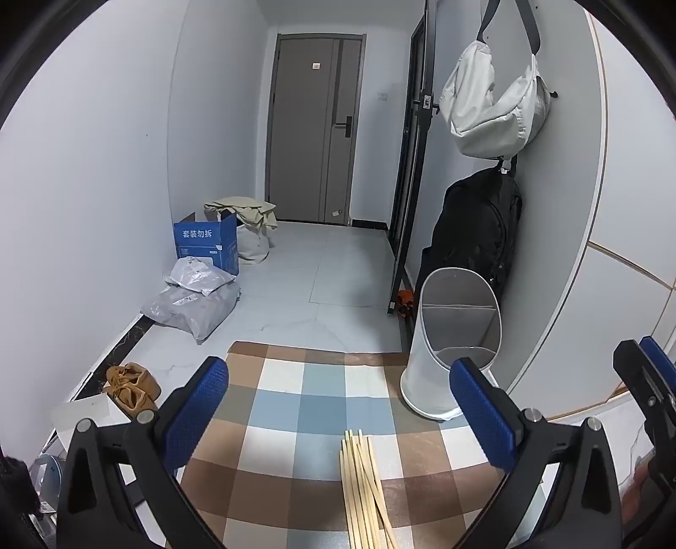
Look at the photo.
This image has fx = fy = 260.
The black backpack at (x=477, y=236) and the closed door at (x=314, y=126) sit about 217.2 centimetres from each other.
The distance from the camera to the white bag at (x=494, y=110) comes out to 31.1 centimetres.
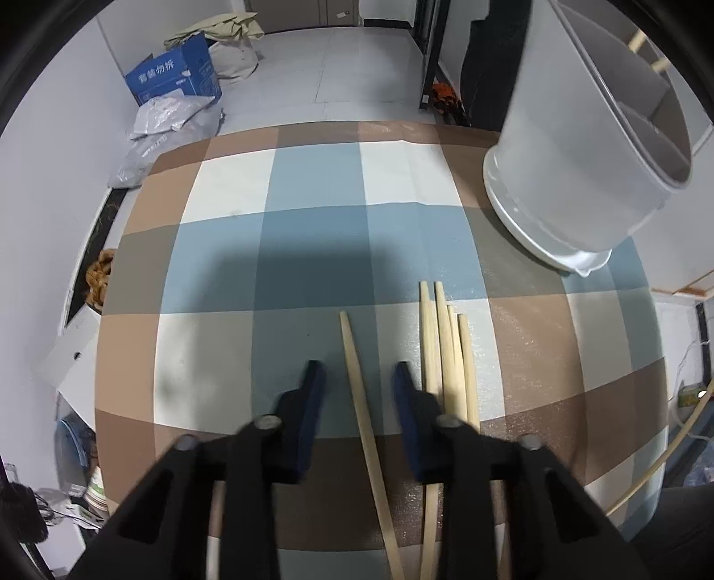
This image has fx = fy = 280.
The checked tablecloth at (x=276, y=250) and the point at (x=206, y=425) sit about 10.0 centimetres from each other.
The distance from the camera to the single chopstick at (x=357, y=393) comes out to 12.0 centimetres.
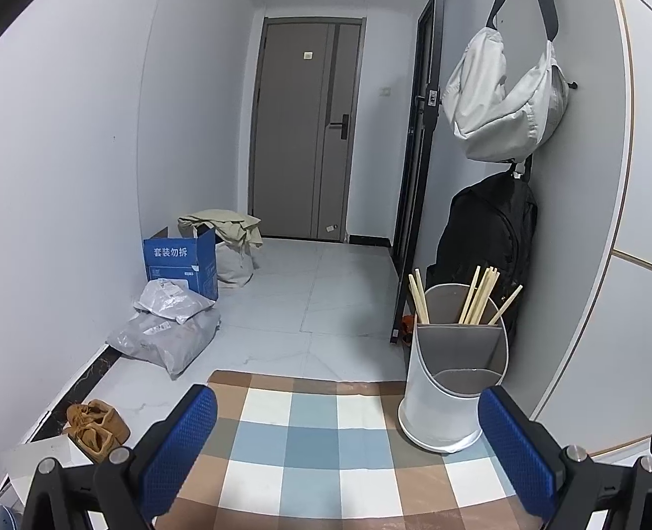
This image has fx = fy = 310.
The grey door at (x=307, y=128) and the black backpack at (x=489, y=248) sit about 217.4 centimetres from each other.
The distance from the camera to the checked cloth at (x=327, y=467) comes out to 28.3 centimetres.
